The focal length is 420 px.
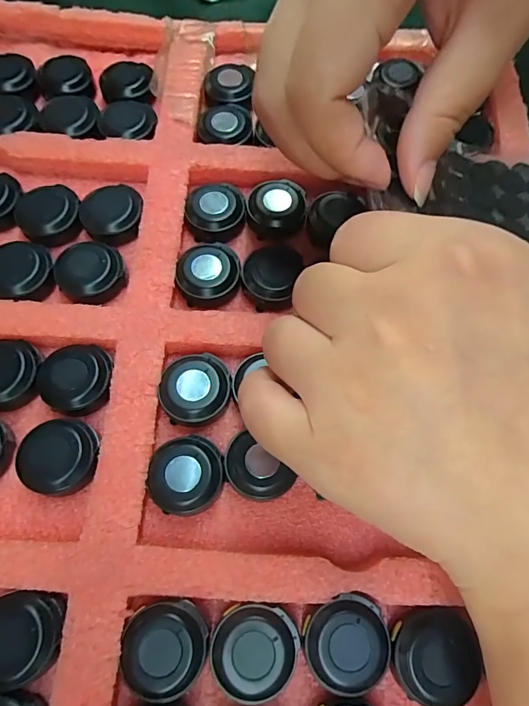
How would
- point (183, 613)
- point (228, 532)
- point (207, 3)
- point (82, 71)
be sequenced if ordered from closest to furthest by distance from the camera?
point (183, 613) < point (228, 532) < point (82, 71) < point (207, 3)

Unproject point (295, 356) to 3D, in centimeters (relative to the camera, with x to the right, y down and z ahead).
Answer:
(0.9, 0.1, 12.4)

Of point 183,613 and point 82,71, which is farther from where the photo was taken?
point 82,71

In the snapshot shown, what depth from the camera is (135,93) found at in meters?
0.25

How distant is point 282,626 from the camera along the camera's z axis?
14.0cm

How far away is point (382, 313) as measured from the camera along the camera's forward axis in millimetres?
107

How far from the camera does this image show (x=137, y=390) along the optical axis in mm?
174

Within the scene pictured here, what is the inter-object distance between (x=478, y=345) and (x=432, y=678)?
117 mm

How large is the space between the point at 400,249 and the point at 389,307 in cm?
1.7

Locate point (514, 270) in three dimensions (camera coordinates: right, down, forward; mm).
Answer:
(56, -18, 96)

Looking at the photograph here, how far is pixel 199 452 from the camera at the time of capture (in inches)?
6.49

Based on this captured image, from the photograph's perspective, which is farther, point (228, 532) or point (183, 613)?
point (228, 532)

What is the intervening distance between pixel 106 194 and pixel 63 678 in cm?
20.5

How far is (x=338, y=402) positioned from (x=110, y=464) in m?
0.10

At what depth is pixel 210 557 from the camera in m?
0.15

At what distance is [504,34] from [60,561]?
0.22 metres

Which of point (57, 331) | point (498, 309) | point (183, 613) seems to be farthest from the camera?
point (57, 331)

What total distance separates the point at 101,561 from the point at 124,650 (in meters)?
0.03

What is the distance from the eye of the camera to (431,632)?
0.14 metres

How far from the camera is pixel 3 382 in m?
0.17

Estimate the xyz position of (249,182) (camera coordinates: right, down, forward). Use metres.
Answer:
(-0.008, -0.088, 0.231)

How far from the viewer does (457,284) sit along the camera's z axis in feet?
0.32

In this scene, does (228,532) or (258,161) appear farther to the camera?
(258,161)
